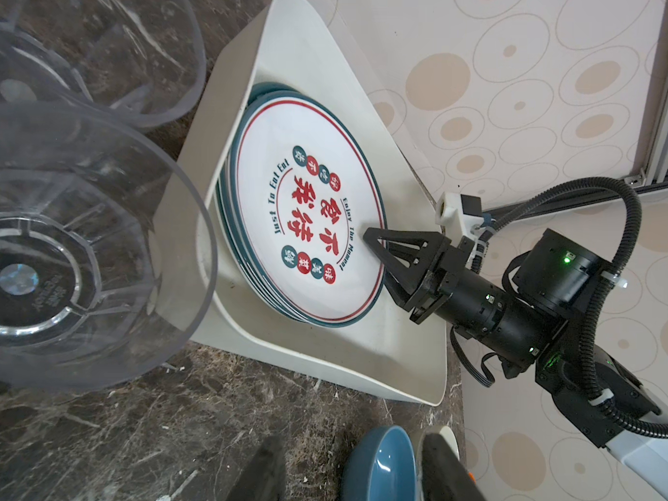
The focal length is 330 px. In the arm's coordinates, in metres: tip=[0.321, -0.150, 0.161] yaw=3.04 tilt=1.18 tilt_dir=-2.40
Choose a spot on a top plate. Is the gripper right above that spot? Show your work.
Top plate: pixel (305, 199)
Going straight down, the gripper lands at: (96, 422)
Offset right in the image: about 0.127 m
Offset up in the image: about 0.170 m
Image right, in the arm's axes = (cos(yaw), sin(yaw)) = (cos(3.04), sin(3.04)) = (-0.995, 0.101)
Image up, in the arm's axes = (-sin(yaw), cos(yaw)) = (-0.101, -0.995)
Move = offset right * image right + offset up * image up = 0.127 * (-0.995, 0.101) + 0.170 * (-0.101, -0.995) = (-0.144, -0.156) m
Goal = tip + move = (0.321, -0.150) + (-0.144, -0.156) = (0.177, -0.306) m
Length of the move = sqrt((-0.144)^2 + (-0.156)^2) = 0.212 m
Lined up (within 0.02 m)? 0.212 >= 0.02, so no
